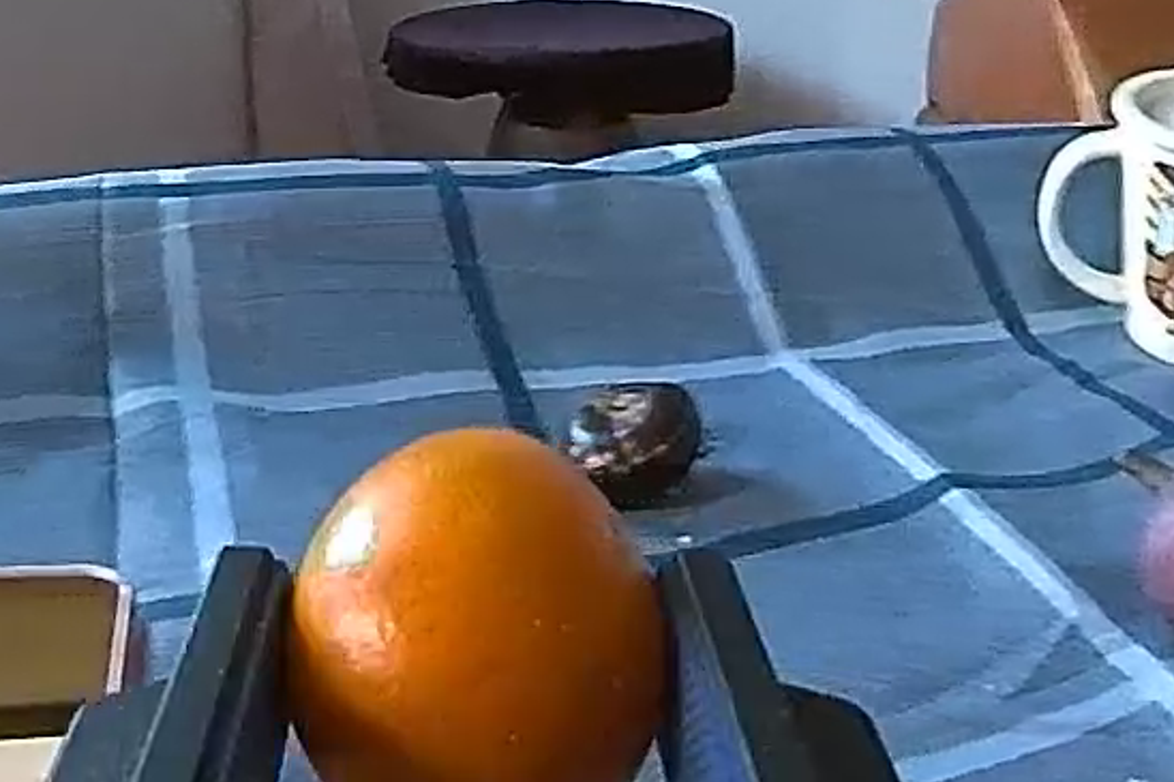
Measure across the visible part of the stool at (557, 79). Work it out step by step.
Real size ≈ 58.2 cm
Edge pixels: (390, 79), (733, 79)
Apparent size = 733 − 390 = 343 px
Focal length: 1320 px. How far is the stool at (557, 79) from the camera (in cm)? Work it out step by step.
Depth = focal length × real size ÷ apparent size = 1320 × 58.2 ÷ 343 = 224.0 cm
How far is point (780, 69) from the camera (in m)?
2.60
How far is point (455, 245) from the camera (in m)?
0.48
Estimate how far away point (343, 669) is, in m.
0.10
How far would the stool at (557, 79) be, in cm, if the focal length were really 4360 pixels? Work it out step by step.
Depth = focal length × real size ÷ apparent size = 4360 × 58.2 ÷ 343 = 739.8 cm
